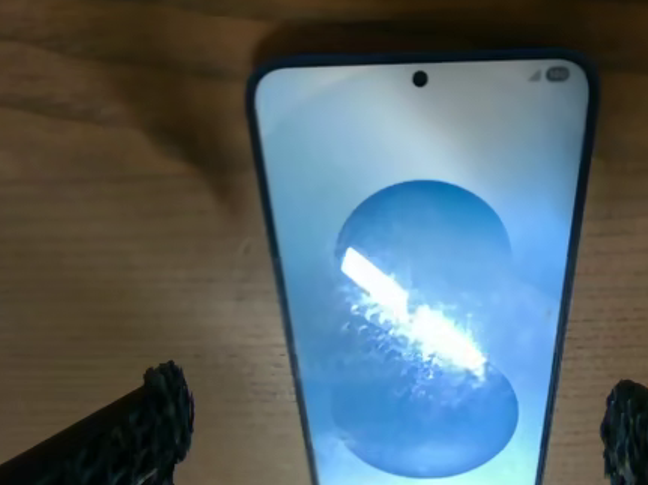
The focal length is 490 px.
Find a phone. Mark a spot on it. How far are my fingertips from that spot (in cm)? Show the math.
Where the fingertips would meet: pixel (392, 411), depth ≈ 9.5 cm
Phone: pixel (421, 149), depth ≈ 11.1 cm
Ahead = object depth - fingertip depth = 11.1 - 9.5 = 1.6 cm
Right of the fingertips ≈ 0.6 cm
Down from the fingertips ≈ -5.4 cm
Total distance = sqrt(ahead^2 + right^2 + down^2) = sqrt(1.6^2 + 0.6^2 + (-5.4)^2) = 5.7 cm
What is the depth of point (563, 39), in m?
0.107
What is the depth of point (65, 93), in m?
0.113
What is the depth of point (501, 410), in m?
0.147
